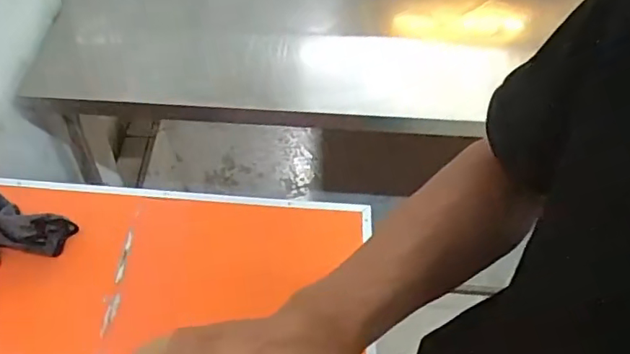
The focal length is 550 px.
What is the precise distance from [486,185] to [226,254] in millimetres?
498

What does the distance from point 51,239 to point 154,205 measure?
6.16 inches

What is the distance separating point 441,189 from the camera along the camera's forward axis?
436 millimetres

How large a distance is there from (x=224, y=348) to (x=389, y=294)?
0.131m

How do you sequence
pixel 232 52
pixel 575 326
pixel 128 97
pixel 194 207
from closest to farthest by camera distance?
pixel 575 326 < pixel 194 207 < pixel 128 97 < pixel 232 52

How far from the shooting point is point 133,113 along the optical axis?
0.948 m

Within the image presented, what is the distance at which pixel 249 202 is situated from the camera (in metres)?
0.830

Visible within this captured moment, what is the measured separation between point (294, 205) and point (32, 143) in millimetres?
503

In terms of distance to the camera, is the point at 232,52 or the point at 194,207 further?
the point at 232,52

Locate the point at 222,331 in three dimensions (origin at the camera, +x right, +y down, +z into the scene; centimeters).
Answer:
(-5.1, 8.3, 29.4)

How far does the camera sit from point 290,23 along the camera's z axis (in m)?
1.302

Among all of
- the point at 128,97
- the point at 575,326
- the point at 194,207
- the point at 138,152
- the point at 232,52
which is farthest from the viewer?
the point at 138,152

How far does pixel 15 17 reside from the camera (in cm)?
91.6

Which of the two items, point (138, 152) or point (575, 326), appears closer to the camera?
point (575, 326)

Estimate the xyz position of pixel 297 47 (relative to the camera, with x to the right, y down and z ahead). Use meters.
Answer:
(-0.037, -0.252, 1.057)

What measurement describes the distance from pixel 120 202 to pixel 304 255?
0.965 feet

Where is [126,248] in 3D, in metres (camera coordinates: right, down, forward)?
(-0.270, 0.102, 0.759)

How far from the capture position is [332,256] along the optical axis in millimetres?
859

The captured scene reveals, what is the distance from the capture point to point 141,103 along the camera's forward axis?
91.9cm

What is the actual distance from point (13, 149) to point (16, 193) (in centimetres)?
15.8

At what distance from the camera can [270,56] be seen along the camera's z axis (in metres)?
1.053

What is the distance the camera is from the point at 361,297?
1.183ft

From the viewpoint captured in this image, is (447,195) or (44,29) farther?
(44,29)
